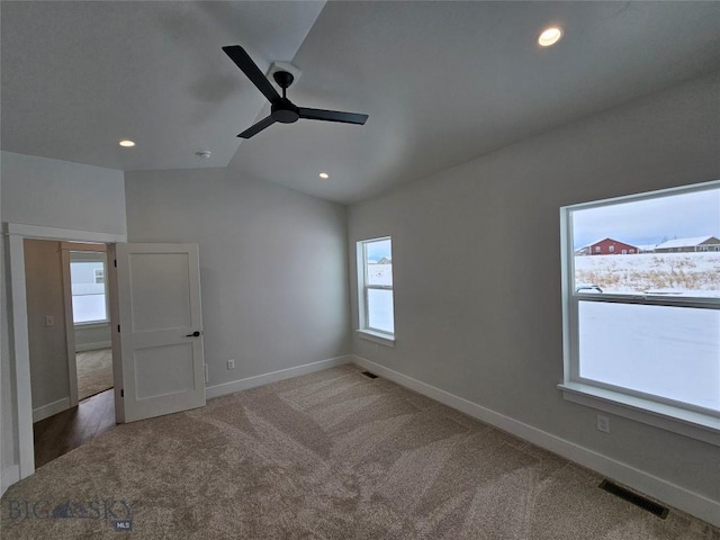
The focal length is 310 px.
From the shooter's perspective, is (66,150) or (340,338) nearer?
(66,150)

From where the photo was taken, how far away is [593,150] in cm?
225

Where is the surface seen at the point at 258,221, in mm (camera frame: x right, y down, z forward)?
(-1407, -676, 4305)

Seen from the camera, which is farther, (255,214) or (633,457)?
(255,214)

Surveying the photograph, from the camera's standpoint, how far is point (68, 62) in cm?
172

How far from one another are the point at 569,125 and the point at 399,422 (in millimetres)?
2999

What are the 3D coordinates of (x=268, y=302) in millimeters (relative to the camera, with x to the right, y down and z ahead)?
(-1289, 451, 4379)

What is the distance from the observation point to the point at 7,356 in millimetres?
2467

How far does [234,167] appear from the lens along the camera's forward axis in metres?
4.04

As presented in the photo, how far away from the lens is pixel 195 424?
3258 millimetres

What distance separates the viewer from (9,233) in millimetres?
2480

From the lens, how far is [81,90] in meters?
1.98

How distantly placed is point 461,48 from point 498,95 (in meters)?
0.52

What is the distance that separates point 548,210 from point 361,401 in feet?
9.07

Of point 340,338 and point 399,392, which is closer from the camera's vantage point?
point 399,392

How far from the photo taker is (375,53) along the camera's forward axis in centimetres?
185

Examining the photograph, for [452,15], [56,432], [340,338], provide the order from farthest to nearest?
1. [340,338]
2. [56,432]
3. [452,15]

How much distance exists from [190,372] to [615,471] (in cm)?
407

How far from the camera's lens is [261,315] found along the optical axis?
4320 millimetres

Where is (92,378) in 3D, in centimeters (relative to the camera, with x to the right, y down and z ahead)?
(-415, 168, 484)

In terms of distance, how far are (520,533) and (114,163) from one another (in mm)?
4618

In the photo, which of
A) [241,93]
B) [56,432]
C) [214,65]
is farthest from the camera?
[56,432]

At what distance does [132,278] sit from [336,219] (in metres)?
2.80
